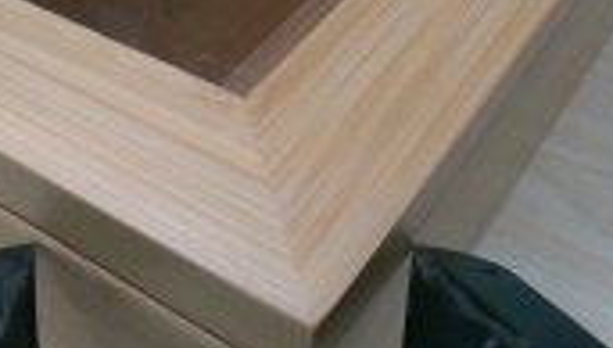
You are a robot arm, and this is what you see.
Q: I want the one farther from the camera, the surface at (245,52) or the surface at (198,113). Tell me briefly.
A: The farther one is the surface at (245,52).
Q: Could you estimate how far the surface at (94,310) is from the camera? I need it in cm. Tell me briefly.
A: It's 9.0 cm away.
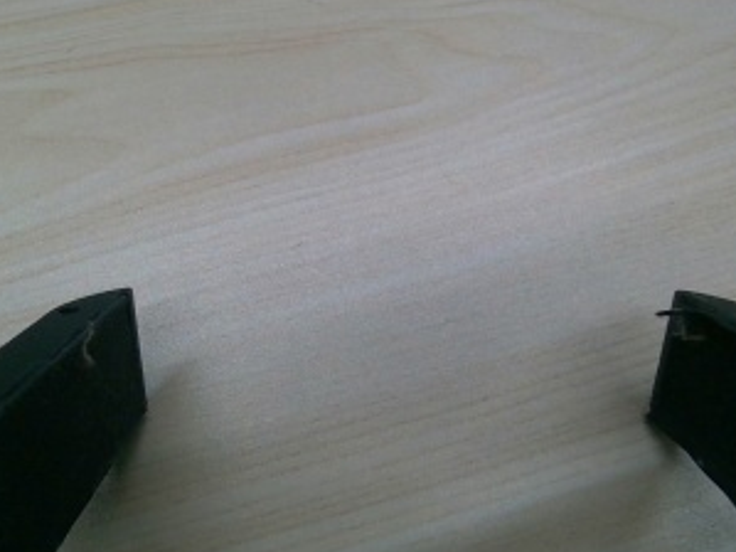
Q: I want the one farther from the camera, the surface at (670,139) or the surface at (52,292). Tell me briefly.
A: The farther one is the surface at (670,139).
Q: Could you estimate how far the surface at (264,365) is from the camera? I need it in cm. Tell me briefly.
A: It's 10.7 cm away.
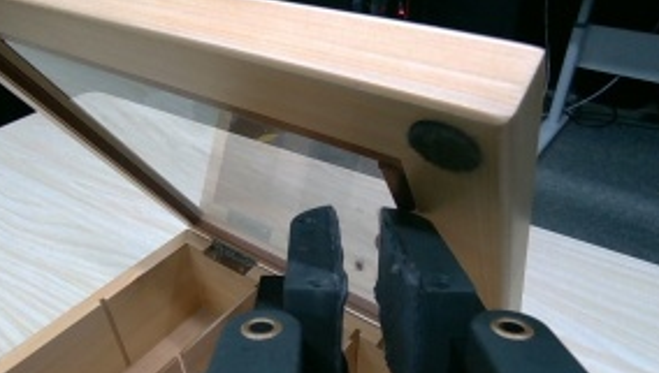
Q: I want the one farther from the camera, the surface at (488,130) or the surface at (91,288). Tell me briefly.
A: The farther one is the surface at (91,288).
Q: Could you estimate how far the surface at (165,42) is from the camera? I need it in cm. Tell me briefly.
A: It's 9.4 cm away.
